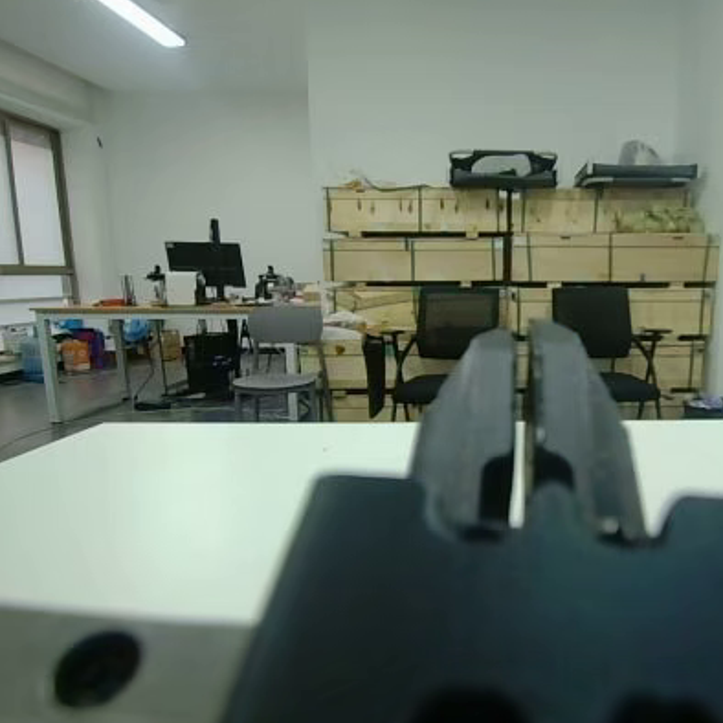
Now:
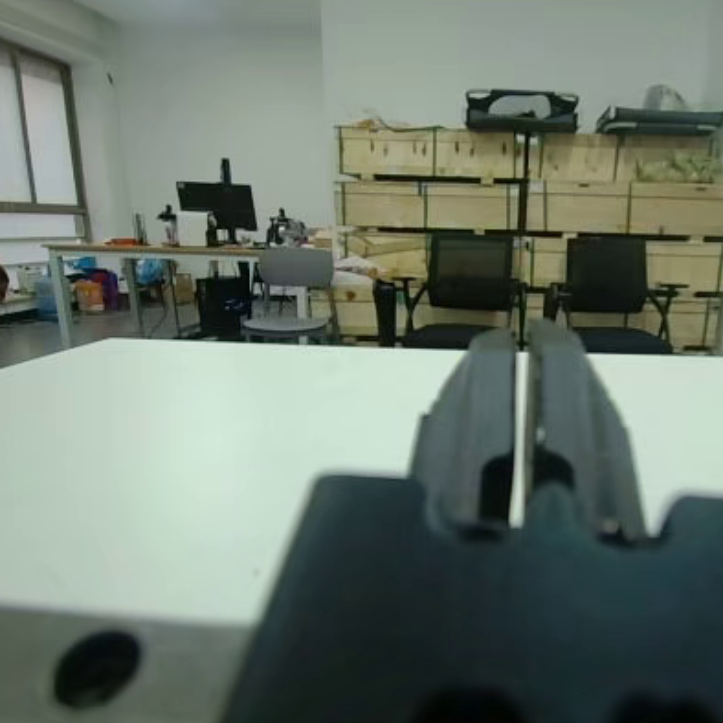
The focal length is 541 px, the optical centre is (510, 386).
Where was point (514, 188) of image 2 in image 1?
[498, 241]
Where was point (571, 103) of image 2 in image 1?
[550, 161]
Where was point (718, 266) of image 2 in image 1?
[699, 311]
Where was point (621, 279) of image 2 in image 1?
[606, 326]
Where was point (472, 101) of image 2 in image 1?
[455, 161]
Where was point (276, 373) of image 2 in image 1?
[272, 456]
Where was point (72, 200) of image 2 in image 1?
[60, 261]
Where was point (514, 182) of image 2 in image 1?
[498, 236]
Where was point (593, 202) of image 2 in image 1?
[575, 253]
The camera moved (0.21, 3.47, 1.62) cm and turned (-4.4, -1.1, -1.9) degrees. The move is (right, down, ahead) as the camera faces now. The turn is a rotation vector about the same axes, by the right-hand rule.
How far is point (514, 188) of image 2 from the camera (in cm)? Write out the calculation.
Match in image 1: (498, 241)
Lens distortion: small
Without the rotation = (498, 241) rotated by (4.4, 1.1, 1.9) degrees = (514, 195)
Shift in y = 195 - 188 = 7 px, too small to triangulate
Estimated depth ≈ 286.5 cm
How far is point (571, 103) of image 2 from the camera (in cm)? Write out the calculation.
Match in image 1: (550, 161)
Lens distortion: small
Without the rotation = (550, 161) rotated by (4.4, 1.1, 1.9) degrees = (571, 112)
Shift in y = 112 - 103 = 9 px, too small to triangulate
Estimated depth ≈ 273.6 cm
